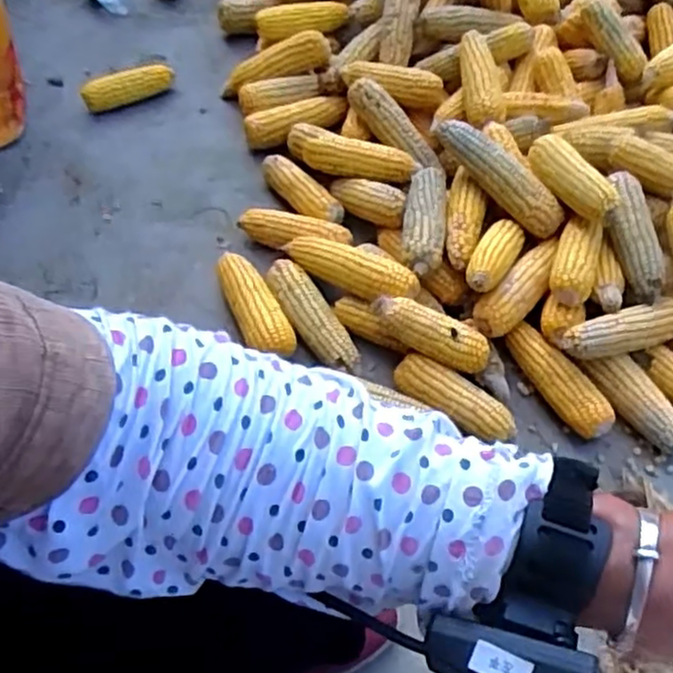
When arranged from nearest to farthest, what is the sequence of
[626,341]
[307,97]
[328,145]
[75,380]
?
[75,380] < [626,341] < [328,145] < [307,97]

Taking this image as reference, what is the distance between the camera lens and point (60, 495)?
263 mm

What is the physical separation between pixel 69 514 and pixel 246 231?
75.2 cm

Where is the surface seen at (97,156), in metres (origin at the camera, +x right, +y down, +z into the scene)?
(-0.348, -0.262, 1.130)

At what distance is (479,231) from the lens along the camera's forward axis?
2.944ft

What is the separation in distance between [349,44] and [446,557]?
41.65 inches

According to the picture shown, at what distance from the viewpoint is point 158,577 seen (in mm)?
300

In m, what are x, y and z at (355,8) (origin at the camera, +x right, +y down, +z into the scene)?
(0.037, -0.524, 1.195)

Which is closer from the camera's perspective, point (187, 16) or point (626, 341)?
point (626, 341)

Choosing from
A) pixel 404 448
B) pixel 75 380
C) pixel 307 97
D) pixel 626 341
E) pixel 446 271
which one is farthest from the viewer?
pixel 307 97

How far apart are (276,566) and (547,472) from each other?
0.387 feet

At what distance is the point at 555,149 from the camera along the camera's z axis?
889 millimetres

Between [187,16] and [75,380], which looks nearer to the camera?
[75,380]

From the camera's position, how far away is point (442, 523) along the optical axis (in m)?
0.27

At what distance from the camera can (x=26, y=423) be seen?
0.24 meters

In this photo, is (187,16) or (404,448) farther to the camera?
(187,16)

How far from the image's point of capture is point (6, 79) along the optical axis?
3.655 ft

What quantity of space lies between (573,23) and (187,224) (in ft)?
2.18

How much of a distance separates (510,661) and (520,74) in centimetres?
102.7

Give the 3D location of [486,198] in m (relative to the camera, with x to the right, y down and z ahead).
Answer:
(0.198, -0.178, 0.923)

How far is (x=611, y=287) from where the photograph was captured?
0.82m

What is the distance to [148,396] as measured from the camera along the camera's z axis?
27.5cm

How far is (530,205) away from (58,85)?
78.5 cm
